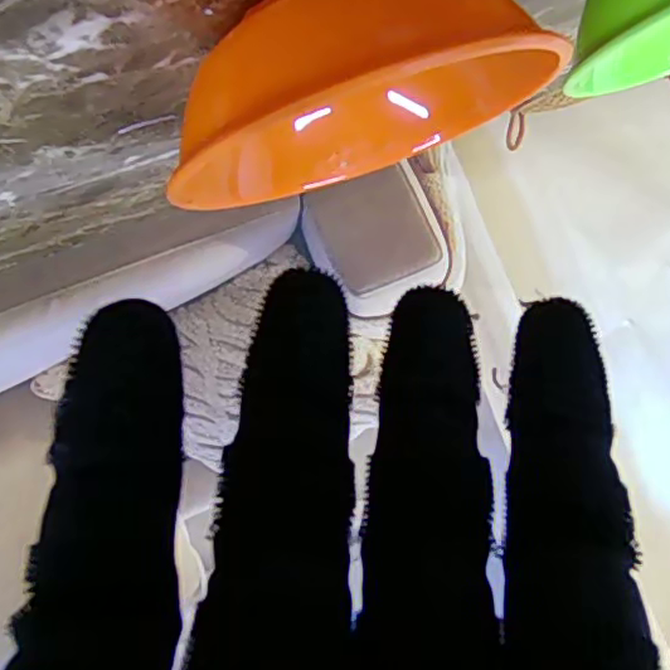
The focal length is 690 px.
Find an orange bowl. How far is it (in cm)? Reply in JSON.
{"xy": [388, 52], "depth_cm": 18.2}
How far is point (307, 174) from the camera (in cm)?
29.1
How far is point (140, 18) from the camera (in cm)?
20.6
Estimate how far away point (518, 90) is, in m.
0.260
